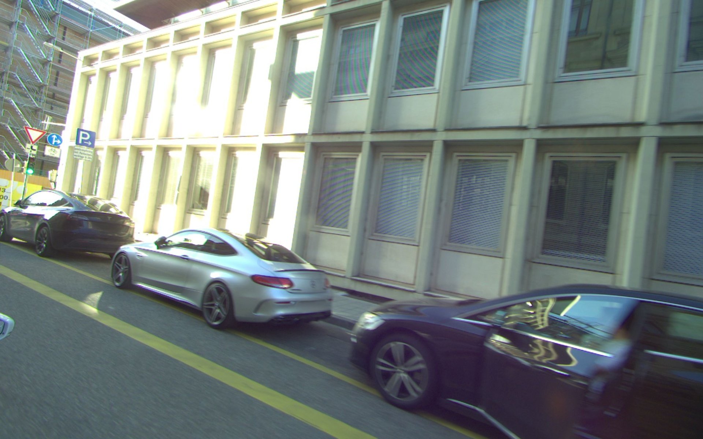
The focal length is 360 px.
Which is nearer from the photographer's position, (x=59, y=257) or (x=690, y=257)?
(x=690, y=257)

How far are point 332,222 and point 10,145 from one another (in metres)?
36.1

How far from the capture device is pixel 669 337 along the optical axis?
8.78 ft

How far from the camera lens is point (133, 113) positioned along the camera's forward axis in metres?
15.5

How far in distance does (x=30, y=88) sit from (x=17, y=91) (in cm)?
114

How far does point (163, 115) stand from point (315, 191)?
8358 millimetres

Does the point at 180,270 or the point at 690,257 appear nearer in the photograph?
the point at 180,270

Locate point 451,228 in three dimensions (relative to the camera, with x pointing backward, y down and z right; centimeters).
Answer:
(-849, -2, 232)

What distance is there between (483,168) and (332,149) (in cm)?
427

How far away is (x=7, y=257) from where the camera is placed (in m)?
8.23

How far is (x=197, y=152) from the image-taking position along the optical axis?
13.6 meters

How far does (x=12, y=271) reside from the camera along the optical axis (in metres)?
6.86

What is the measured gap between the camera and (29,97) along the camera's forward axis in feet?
97.8

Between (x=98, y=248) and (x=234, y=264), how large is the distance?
18.9ft

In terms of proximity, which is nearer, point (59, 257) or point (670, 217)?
point (670, 217)

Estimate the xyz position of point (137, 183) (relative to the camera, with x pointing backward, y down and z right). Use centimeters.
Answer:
(-1553, -191, -927)

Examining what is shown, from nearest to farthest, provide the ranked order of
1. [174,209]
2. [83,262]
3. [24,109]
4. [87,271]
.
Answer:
1. [87,271]
2. [83,262]
3. [174,209]
4. [24,109]

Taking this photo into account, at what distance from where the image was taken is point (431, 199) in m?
8.42

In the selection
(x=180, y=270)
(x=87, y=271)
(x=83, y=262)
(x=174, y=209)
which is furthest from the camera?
(x=174, y=209)

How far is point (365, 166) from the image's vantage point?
9414 millimetres

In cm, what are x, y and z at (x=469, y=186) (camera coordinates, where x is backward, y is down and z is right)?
(-838, -96, 269)

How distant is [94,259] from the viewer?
10.0 meters

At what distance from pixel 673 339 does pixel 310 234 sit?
8.68 m
